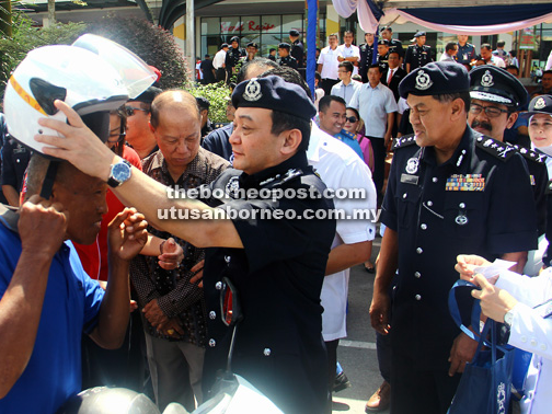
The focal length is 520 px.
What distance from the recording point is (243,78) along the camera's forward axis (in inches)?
145

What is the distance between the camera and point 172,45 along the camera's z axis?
211 inches

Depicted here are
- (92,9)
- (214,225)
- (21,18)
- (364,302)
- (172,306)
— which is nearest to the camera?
(214,225)

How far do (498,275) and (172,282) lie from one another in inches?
66.7

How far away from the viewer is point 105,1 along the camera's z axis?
24759 mm

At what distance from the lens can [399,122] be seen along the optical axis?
32.2 feet

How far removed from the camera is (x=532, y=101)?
4.65 meters

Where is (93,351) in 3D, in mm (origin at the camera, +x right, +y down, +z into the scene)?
(-758, 599, 2146)

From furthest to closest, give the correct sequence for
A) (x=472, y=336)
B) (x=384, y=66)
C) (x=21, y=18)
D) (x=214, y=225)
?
(x=384, y=66), (x=21, y=18), (x=472, y=336), (x=214, y=225)

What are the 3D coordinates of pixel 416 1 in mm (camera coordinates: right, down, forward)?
(2424, -3538, 8943)

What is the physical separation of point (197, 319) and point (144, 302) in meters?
0.33

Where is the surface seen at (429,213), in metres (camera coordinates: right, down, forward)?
(0.82, 0.03, 2.78)

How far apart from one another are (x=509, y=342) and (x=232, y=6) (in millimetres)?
23702

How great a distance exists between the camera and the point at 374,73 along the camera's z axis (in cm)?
927

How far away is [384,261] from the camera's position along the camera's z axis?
320 cm

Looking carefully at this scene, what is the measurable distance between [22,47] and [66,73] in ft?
24.8

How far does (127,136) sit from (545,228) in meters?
3.07

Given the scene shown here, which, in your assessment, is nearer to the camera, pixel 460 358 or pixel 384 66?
pixel 460 358

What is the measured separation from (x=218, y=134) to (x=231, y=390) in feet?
8.55

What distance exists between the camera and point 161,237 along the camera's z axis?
2.91m

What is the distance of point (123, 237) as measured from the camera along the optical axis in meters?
2.03

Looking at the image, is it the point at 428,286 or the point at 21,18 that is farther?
the point at 21,18

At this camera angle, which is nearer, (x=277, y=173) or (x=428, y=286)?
(x=277, y=173)
